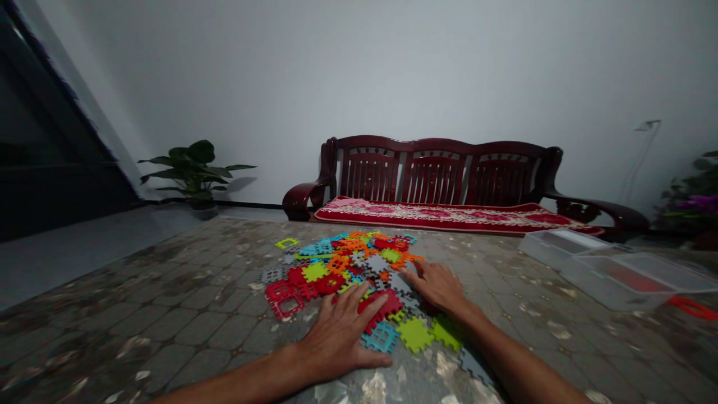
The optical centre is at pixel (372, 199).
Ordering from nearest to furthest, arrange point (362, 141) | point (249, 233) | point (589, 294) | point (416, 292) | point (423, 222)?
1. point (416, 292)
2. point (589, 294)
3. point (249, 233)
4. point (423, 222)
5. point (362, 141)

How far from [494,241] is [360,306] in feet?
1.779

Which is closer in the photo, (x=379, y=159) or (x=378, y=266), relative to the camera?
(x=378, y=266)

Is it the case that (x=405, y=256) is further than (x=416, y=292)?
Yes

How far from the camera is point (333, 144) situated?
1.279 meters

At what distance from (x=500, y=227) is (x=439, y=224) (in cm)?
34.6

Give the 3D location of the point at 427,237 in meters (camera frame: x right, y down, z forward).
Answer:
(0.193, 0.177, 0.621)

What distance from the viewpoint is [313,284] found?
387mm

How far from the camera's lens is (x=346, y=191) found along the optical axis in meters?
1.408

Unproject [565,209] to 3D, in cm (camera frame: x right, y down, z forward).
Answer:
(131.2, 9.1, 119.9)

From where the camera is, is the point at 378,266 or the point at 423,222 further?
the point at 423,222

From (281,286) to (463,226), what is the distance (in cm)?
90.1

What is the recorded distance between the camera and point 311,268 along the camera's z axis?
42.0 centimetres

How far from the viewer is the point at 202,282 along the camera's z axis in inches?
15.76

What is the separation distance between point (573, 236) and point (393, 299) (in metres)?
0.652

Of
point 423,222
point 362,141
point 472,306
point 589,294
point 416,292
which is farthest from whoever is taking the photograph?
point 362,141

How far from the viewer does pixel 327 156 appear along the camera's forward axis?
4.374ft

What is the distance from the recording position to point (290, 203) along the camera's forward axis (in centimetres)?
93.0

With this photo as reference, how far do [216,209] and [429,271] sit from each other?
2121mm

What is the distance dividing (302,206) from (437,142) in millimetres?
1138

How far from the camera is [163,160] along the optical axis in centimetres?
142.6

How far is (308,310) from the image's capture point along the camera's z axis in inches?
13.32

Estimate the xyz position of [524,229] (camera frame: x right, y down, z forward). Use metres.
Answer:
(0.822, 0.216, 0.959)
